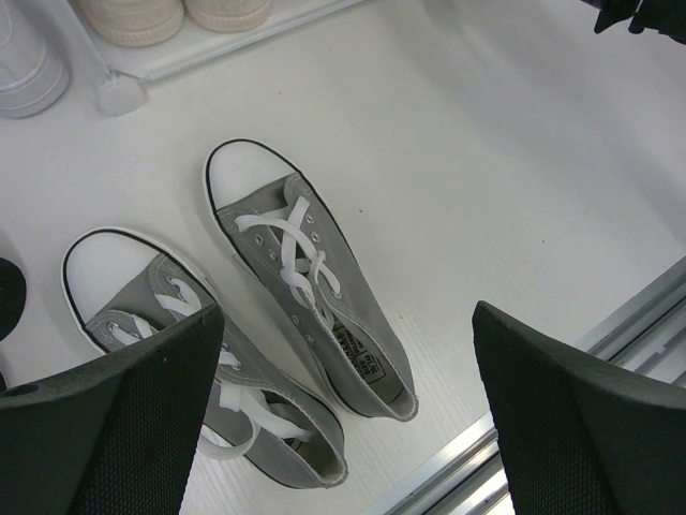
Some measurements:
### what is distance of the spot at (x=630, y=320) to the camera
39.4 cm.

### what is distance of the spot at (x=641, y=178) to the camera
43.6 cm.

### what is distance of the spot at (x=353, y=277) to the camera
30.3 cm.

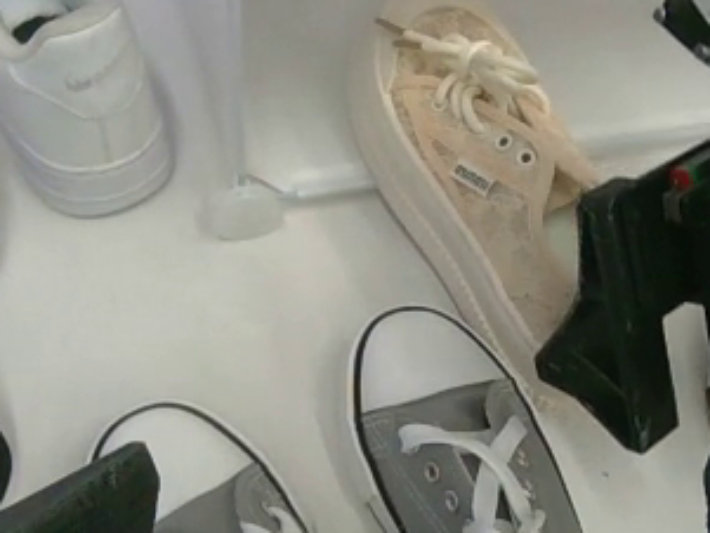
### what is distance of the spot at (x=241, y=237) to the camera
49.9 cm.

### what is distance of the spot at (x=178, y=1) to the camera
60.2 cm.

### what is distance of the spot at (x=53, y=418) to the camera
43.6 cm.

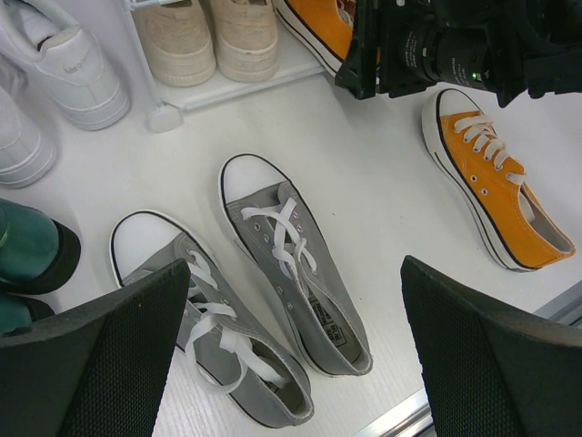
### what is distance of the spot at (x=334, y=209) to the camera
42.0 cm.

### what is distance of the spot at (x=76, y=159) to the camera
40.1 cm.

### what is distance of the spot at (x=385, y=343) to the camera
37.3 cm.

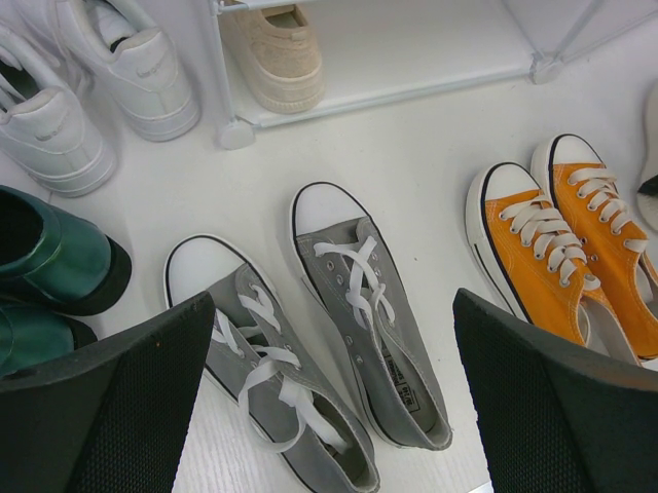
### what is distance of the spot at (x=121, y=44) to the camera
33.6 cm.

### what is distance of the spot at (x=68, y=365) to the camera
8.2 cm.

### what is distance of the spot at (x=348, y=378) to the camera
36.1 cm.

